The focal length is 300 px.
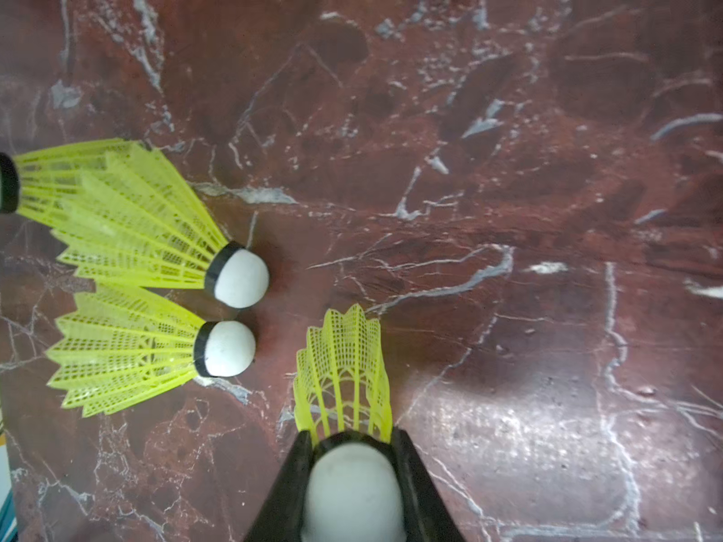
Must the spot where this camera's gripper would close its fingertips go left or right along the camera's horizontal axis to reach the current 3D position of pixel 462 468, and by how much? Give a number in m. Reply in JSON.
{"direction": "right", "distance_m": 0.047}

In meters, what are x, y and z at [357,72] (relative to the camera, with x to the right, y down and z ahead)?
(-0.002, -0.081, 0.131)

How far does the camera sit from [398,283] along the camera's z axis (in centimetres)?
13.5

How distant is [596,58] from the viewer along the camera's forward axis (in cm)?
10.6

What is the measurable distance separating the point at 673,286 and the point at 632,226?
0.074ft

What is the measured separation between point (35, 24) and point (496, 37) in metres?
0.29

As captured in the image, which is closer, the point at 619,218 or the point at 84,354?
the point at 619,218

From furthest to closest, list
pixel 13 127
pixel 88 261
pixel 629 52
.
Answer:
1. pixel 13 127
2. pixel 88 261
3. pixel 629 52

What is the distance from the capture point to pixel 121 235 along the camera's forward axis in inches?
4.84

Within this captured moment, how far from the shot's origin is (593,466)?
118mm

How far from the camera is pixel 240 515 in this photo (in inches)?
7.04

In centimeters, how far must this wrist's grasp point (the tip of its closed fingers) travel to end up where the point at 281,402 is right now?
7.9

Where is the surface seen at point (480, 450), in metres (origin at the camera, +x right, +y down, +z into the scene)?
(0.050, 0.071, 0.130)

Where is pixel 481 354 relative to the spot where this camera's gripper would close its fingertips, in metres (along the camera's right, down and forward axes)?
(0.052, -0.018, 0.031)

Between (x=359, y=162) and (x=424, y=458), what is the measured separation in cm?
12.8

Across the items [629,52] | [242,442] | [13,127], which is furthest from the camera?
[13,127]

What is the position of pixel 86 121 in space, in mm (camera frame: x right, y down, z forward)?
(-179, -91, 190)

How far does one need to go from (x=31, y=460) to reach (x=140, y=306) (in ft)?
0.81

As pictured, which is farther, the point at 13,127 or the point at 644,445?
the point at 13,127

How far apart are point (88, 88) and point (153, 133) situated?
2.52 inches

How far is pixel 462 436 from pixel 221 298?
0.12 m

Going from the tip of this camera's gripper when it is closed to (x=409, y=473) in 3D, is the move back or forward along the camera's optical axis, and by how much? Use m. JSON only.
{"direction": "back", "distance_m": 0.021}

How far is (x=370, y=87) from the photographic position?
0.13 m

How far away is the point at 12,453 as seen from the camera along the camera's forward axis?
10.30 inches

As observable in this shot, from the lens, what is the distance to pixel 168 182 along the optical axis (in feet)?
0.45

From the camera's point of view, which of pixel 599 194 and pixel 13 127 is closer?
pixel 599 194

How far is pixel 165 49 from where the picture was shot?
0.16 meters
